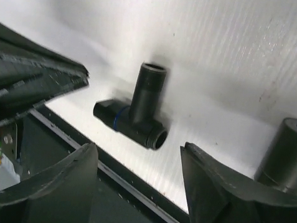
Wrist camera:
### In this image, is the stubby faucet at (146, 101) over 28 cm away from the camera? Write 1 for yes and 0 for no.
0

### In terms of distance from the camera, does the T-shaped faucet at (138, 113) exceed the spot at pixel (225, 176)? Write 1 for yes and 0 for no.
1

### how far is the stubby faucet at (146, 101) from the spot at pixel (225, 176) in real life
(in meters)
I get 0.101 m.

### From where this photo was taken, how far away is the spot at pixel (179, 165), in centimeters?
Looks like 19.6 cm.

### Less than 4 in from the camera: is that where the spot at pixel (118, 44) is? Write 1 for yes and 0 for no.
0

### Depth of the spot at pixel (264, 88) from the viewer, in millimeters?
149 mm from the camera.

